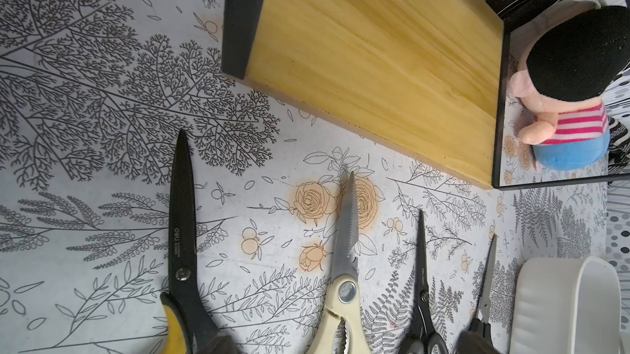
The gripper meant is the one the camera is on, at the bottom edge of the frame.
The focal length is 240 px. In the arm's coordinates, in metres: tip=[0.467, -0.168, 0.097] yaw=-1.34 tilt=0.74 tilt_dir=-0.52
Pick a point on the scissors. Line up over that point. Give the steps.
Scissors: at (343, 307)
Spot straight below the gripper: (278, 291)
Error right in the image ≈ 0.045 m
Error up in the image ≈ -0.015 m
Image right, in the arm's axes = (cos(yaw), sin(yaw)) = (cos(-1.34), sin(-1.34)) = (0.229, -0.973)
Image up, in the arm's axes = (-sin(yaw), cos(yaw)) = (0.973, 0.229)
Move = error right × image right + error up × image up = 0.045 × (0.229, -0.973) + (-0.015) × (0.973, 0.229) = (-0.004, -0.047) m
Target = tip + move = (0.467, -0.168) + (-0.004, -0.047) = (0.463, -0.215) m
Distance to move = √((-0.004)² + (-0.047)²) = 0.047 m
Lined up already (within 0.02 m)? 0.047 ≥ 0.02, so no
